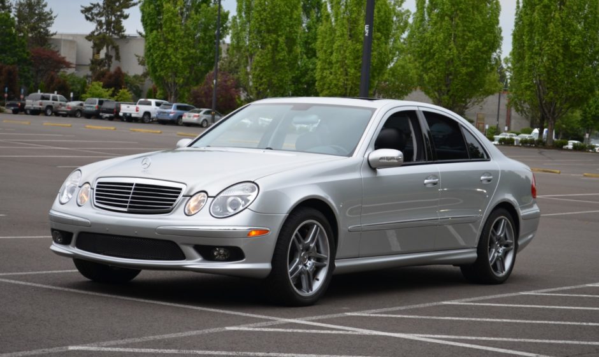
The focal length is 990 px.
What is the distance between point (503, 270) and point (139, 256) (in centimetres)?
405

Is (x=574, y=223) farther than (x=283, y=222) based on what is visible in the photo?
Yes

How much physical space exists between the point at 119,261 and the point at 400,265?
2.48m

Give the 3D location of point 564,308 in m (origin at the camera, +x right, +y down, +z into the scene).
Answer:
(2.12, 1.04, 7.93)

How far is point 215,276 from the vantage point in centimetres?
879

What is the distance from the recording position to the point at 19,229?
11562 millimetres

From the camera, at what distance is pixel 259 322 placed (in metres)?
6.47

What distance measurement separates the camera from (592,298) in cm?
869

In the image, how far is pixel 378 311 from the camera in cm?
729

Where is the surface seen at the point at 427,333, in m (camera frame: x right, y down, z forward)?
(0.83, 1.00, 6.41)

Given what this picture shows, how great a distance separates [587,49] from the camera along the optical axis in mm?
63344

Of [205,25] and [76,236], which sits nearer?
[76,236]

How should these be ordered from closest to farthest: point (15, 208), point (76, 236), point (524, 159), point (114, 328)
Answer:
point (114, 328) → point (76, 236) → point (15, 208) → point (524, 159)

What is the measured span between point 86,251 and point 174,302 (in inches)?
30.0

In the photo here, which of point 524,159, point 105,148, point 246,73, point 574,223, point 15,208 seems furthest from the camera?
point 246,73

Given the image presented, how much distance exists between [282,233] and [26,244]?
13.9 feet

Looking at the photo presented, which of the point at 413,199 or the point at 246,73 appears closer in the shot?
the point at 413,199

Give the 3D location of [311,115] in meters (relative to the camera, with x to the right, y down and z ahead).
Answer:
(0.10, -0.54, 8.42)

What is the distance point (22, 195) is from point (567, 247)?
8.57 m

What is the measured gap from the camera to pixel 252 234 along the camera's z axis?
6809mm

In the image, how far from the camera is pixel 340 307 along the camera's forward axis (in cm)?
738

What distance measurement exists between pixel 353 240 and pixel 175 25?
72.9m

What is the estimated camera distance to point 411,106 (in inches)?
349
